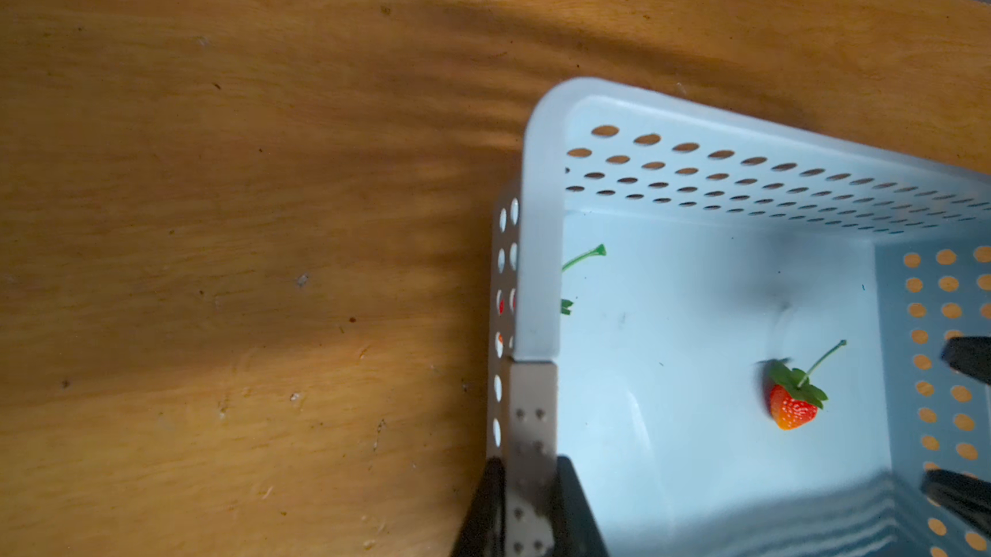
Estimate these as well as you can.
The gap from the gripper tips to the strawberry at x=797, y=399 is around one hundred ninety-two millimetres.
